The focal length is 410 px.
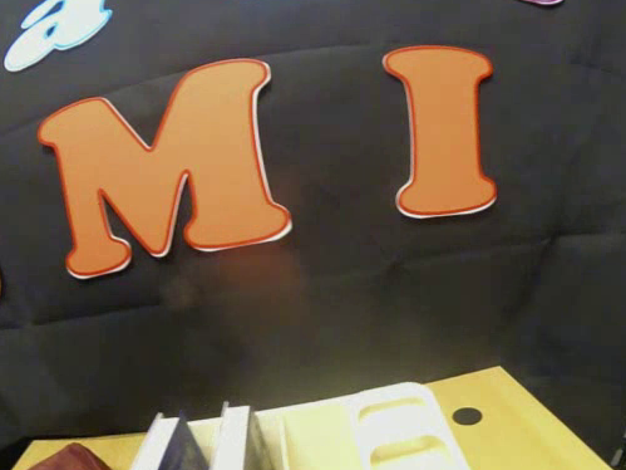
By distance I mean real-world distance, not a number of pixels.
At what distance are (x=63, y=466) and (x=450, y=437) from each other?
0.571 m

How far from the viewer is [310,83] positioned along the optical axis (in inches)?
20.84

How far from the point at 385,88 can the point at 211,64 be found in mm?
245

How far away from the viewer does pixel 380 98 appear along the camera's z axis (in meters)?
0.540

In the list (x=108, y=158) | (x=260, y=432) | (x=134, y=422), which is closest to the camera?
(x=260, y=432)

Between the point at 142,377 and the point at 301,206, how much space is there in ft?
1.400

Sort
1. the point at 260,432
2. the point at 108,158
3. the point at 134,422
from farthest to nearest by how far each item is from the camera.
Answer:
the point at 134,422 → the point at 108,158 → the point at 260,432

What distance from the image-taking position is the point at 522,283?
2.113 feet

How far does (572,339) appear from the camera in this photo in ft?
2.202

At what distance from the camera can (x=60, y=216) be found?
538 millimetres

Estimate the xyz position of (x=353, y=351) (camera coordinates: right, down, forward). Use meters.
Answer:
(0.066, 0.220, 0.645)

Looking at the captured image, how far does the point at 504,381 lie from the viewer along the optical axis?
2.132ft

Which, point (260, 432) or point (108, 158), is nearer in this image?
point (260, 432)

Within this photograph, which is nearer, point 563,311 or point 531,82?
point 531,82

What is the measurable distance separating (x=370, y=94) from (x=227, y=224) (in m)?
0.285

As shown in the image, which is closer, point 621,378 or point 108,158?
point 108,158

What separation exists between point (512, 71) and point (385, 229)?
36.2 centimetres

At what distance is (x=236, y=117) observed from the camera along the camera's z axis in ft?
1.735

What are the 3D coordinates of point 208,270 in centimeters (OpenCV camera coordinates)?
(-15.4, 5.5, 58.2)

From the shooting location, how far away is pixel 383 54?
0.526m

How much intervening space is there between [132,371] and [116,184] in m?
0.357

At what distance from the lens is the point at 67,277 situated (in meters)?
0.563

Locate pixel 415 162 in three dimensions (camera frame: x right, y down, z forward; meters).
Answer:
(0.144, -0.123, 0.564)
